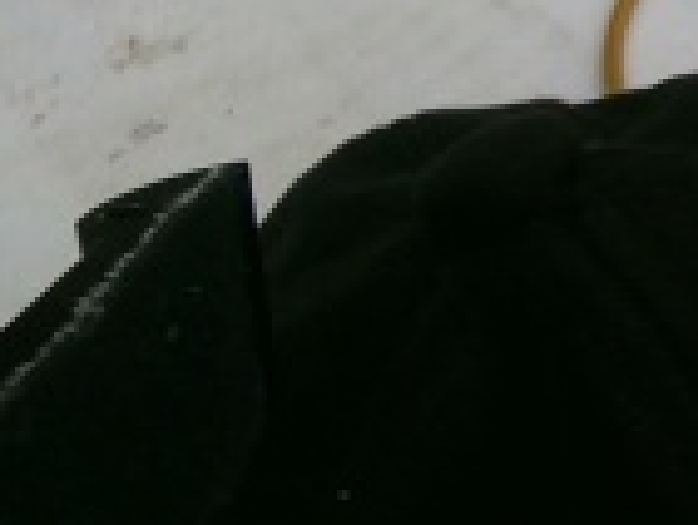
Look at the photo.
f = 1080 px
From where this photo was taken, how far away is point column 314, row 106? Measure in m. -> About 0.293 m.
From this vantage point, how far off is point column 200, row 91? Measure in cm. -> About 30.5 cm.
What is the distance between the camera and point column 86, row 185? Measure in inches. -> About 11.5 in.
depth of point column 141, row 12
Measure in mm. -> About 329 mm.
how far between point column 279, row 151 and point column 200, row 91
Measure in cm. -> About 3.3 cm.
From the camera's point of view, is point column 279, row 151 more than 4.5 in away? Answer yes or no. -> Yes.
